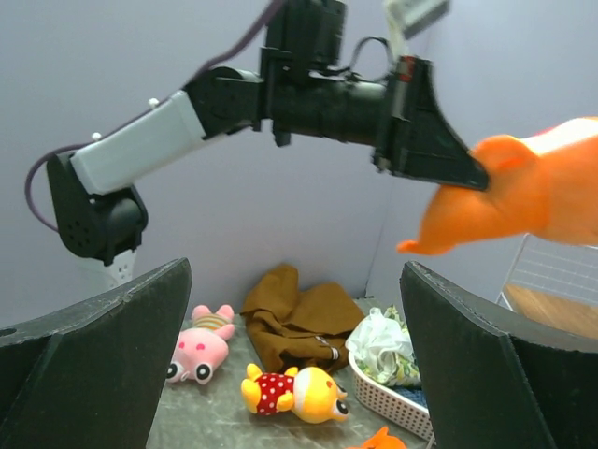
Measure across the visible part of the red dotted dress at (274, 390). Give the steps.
True size ≈ 6.8 cm
Edge pixels: (274, 373), (274, 412)
Apparent size = 412 - 373 = 39 px
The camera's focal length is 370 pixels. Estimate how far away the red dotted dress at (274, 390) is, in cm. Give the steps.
Depth = focal length × true size / apparent size = 370 × 6.8 / 39 = 64.5 cm
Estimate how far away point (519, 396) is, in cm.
6.5
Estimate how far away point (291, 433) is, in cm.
66.7
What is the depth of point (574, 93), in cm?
65.4
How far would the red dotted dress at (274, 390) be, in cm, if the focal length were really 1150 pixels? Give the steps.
Depth = focal length × true size / apparent size = 1150 × 6.8 / 39 = 200.5 cm
